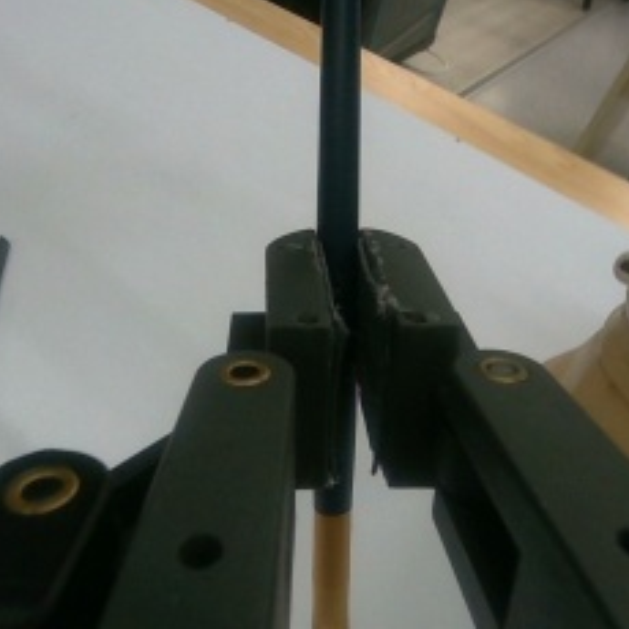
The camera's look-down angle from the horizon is 47°.
